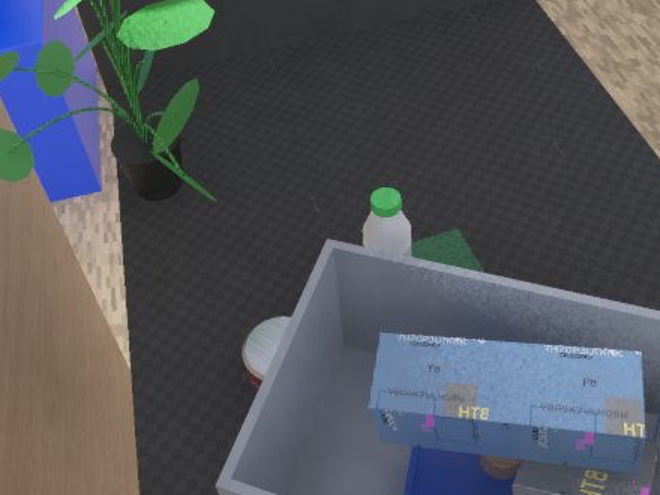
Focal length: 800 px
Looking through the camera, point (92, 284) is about 2208 millimeters away.
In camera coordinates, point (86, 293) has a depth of 1555 millimeters.
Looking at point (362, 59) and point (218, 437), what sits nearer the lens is point (218, 437).
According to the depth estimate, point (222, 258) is 987 millimeters from the camera.
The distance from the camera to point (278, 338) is 863 millimeters.
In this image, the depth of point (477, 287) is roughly 735 millimeters.
